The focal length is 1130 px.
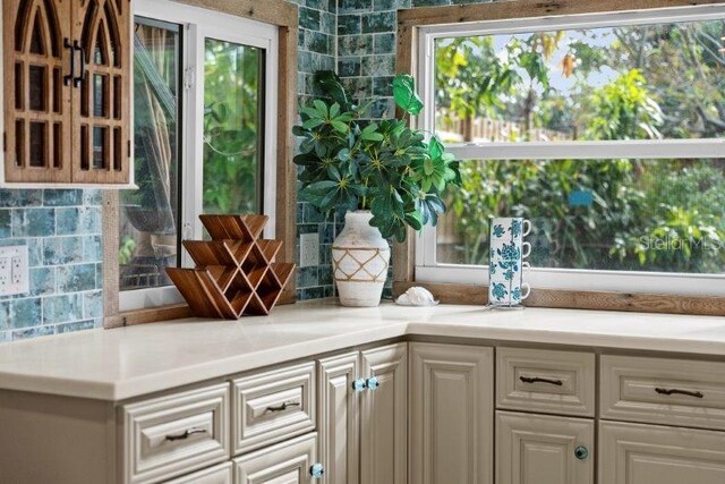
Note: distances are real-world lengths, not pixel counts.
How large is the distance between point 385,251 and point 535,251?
58cm

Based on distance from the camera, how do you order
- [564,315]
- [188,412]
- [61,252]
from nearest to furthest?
1. [188,412]
2. [61,252]
3. [564,315]

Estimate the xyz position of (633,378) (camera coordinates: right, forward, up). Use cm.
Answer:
(80, 333, -40)

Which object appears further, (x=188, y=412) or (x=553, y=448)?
(x=553, y=448)

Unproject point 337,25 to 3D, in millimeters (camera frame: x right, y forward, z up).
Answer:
(-102, 4488, 863)

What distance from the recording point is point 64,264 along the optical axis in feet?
10.6

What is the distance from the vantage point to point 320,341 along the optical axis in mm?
3209

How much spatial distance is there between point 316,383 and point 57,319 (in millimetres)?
763

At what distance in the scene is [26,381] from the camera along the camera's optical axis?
2.59m

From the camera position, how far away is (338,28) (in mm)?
4488

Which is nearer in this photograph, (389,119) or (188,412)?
(188,412)

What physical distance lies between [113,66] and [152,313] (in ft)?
2.95

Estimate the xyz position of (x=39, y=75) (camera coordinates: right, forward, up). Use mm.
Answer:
(-811, 2822, 417)

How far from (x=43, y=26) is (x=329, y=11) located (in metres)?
1.81

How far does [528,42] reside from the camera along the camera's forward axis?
4.25 m

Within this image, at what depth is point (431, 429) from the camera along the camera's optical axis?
3656mm

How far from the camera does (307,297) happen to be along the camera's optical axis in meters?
4.37

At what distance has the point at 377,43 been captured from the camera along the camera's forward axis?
4414mm

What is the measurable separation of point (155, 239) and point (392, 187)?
34.2 inches

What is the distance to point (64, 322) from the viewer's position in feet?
10.6

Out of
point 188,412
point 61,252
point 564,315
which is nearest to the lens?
point 188,412

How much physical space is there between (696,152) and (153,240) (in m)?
1.90
